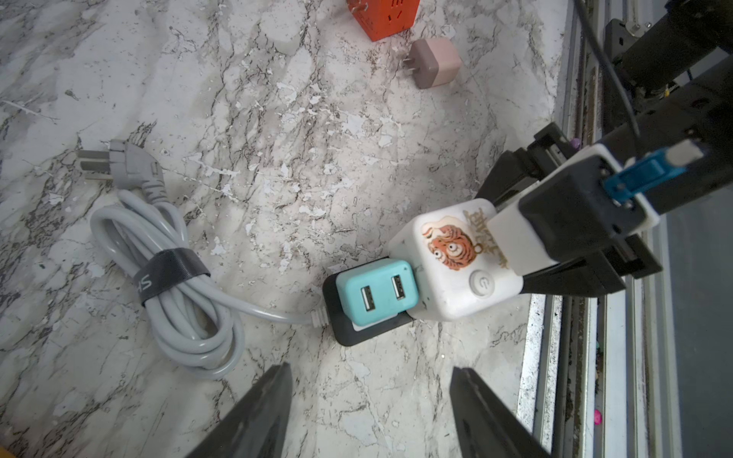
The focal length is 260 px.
(1) Assuming grippers parked at each side edge of the image and the closer one picks things up, will the left gripper pick up the black strip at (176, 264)? Answer in JSON.
Solution: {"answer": "yes"}
(2) In Hebrew reading order, which of the orange cube adapter or the black strip would be read first? Answer in JSON.
Solution: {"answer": "the orange cube adapter"}
(3) If a lamp at the camera lit two equally pale objects, which would get less light, the black strip or the orange cube adapter? Answer in JSON.
Solution: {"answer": "the orange cube adapter"}
(4) To approach the plug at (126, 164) from its side facing away from the gripper, should you come in from the right or left, in the camera's view? Answer in JSON.
Solution: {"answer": "left"}
(5) Assuming they are the same real size, which would fill less of this camera's frame, the orange cube adapter or the plug? Answer in JSON.
Solution: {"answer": "the orange cube adapter"}
(6) If someone pokes the left side of the plug from the camera's perspective, does it slide closer or farther with respect to the orange cube adapter? Answer in JSON.
Solution: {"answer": "closer"}
